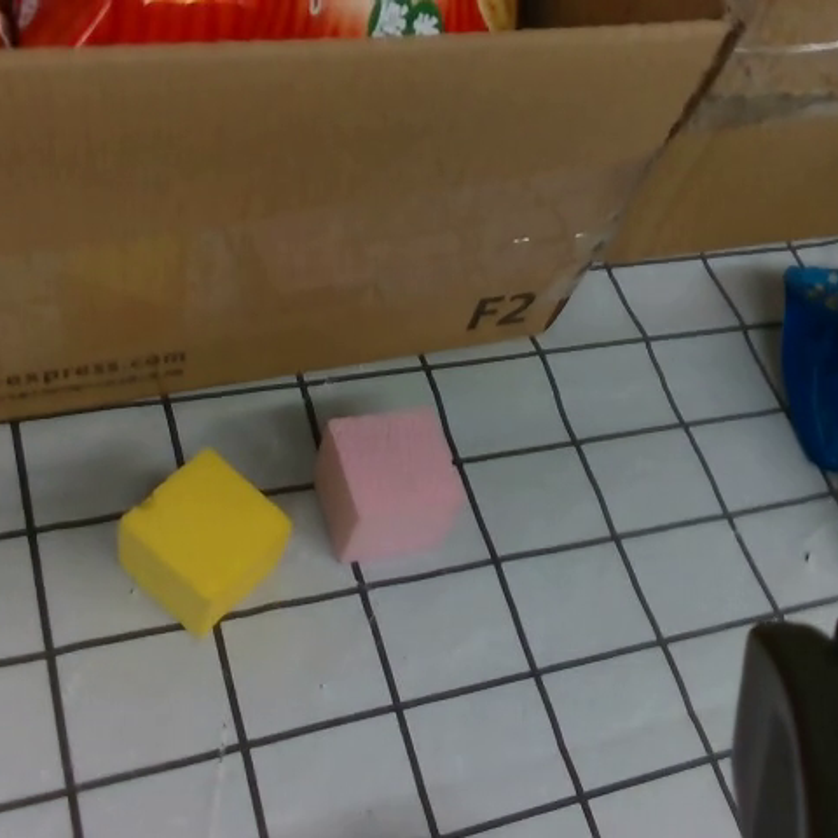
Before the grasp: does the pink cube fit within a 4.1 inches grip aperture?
yes
